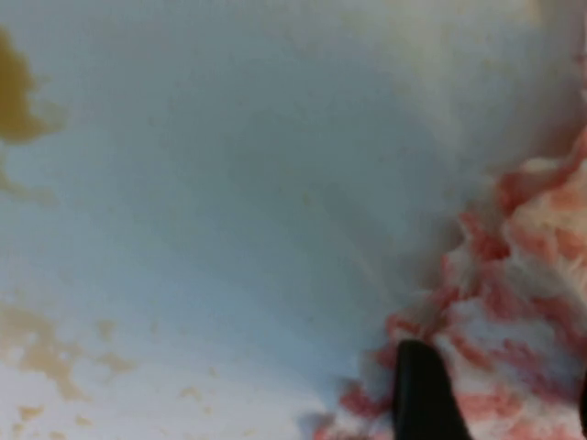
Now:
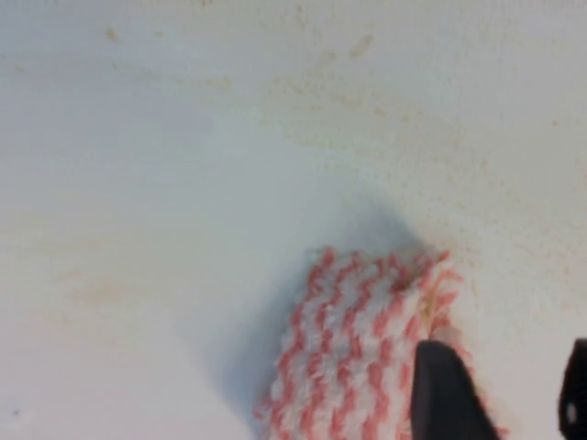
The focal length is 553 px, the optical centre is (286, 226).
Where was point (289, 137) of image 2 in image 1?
out of view
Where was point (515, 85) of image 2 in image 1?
out of view
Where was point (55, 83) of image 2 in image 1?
out of view
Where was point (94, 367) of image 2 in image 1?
out of view
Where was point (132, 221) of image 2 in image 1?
out of view
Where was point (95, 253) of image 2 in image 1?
out of view
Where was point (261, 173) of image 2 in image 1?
out of view
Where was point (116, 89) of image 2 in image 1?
out of view
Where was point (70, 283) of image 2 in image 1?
out of view
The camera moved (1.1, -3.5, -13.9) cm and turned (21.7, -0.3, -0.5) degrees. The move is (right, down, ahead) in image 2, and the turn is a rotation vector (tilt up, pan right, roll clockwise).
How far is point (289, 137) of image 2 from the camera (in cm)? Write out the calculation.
Same point in image 1: out of view, so can't triangulate
Depth by eye ≈ 27.5 cm
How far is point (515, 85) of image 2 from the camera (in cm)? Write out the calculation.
Same point in image 1: out of view, so can't triangulate
Depth by eye ≈ 30.4 cm
